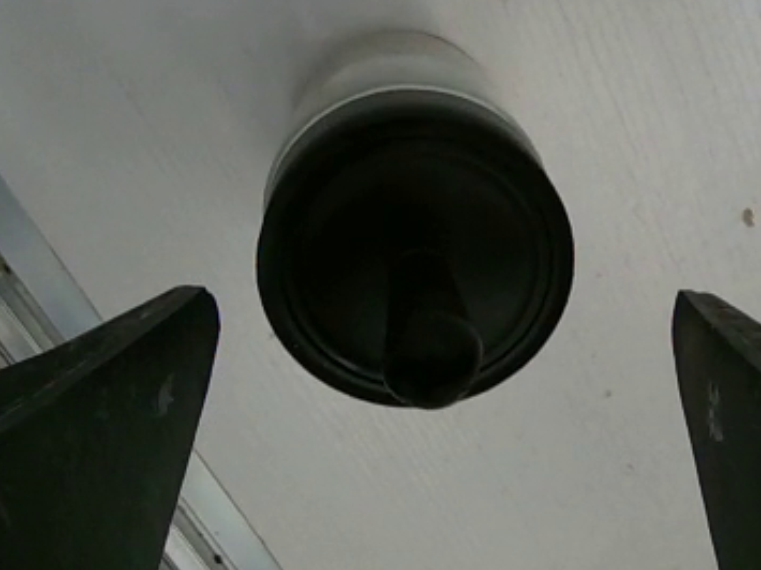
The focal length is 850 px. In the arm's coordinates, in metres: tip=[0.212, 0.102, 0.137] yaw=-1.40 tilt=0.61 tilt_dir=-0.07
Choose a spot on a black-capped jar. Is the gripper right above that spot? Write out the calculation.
Black-capped jar: pixel (416, 251)
Going straight down, the gripper lands at: (440, 306)
Error right in the picture ≈ -0.003 m
Error up in the picture ≈ 0.007 m
Picture right, in the arm's axes = (cos(yaw), sin(yaw)) = (cos(-1.40), sin(-1.40)) = (0.170, -0.985)
Picture up, in the arm's axes = (-sin(yaw), cos(yaw)) = (0.985, 0.170)
Move = error right × picture right + error up × picture up = -0.003 × (0.170, -0.985) + 0.007 × (0.985, 0.170) = (0.006, 0.004) m
New position = tip + move = (0.212, 0.102) + (0.006, 0.004) = (0.218, 0.106) m
Distance to move = √(0.006² + 0.004²) = 0.007 m
Lined up (within 0.02 m)? 0.007 < 0.02, so yes
